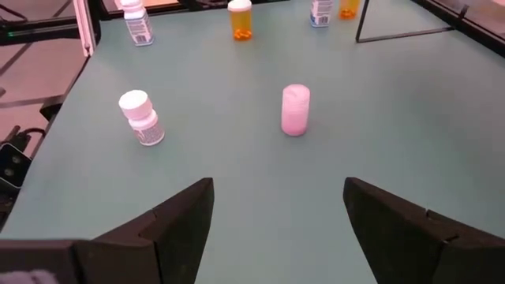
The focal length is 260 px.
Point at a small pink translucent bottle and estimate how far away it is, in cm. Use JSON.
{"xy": [297, 91], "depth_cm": 29.8}
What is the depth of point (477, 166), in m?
0.287
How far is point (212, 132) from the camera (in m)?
0.348
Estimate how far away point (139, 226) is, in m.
0.064
